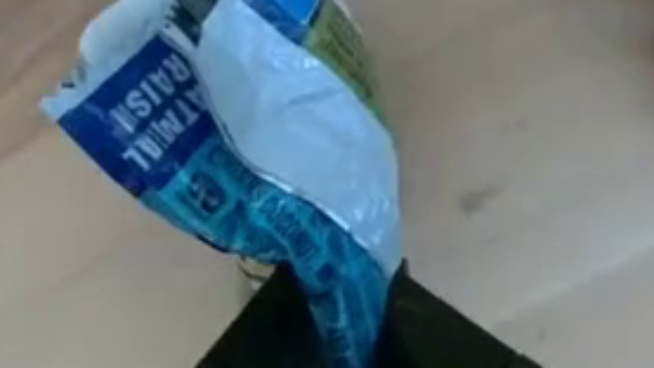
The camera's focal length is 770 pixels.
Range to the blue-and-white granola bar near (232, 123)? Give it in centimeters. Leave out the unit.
8.0
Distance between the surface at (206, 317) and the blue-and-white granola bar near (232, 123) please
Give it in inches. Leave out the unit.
2.4
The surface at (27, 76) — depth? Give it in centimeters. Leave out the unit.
11.1
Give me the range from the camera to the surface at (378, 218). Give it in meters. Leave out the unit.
0.088
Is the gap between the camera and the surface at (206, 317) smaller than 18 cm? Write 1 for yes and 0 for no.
1
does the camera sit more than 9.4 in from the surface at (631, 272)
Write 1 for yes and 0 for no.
0
